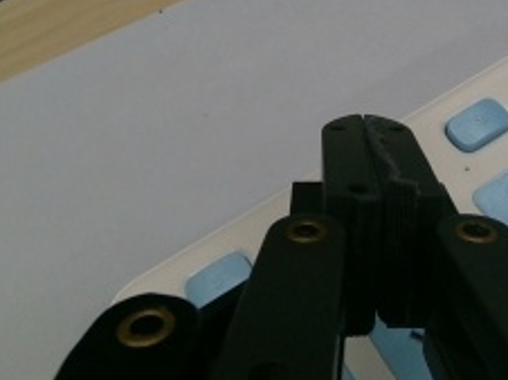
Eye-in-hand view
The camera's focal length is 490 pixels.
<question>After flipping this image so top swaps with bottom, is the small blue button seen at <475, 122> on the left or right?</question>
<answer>right</answer>
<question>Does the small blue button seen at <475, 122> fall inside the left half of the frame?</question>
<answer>no</answer>
